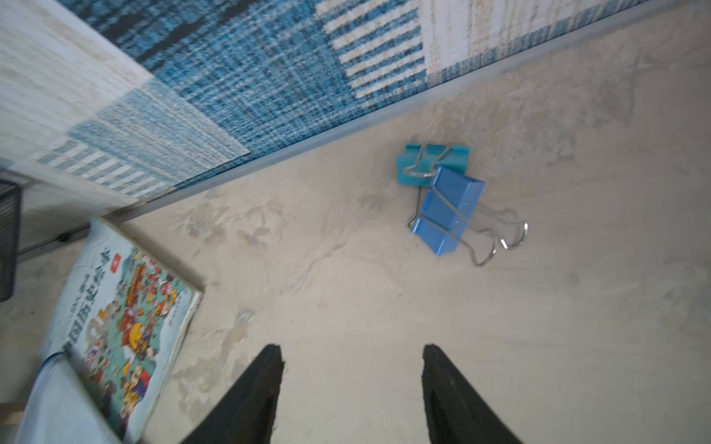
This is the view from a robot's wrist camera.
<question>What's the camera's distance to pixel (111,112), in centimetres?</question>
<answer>about 23.1 centimetres</answer>
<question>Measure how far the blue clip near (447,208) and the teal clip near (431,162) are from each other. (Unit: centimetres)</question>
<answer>about 3.9 centimetres</answer>
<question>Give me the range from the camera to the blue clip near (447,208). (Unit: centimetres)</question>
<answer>about 16.8 centimetres</answer>
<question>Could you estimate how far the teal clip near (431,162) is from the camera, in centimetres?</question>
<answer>about 18.8 centimetres</answer>
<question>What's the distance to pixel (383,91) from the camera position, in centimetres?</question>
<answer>about 25.0 centimetres</answer>
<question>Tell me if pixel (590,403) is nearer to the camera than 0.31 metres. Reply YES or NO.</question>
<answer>YES</answer>
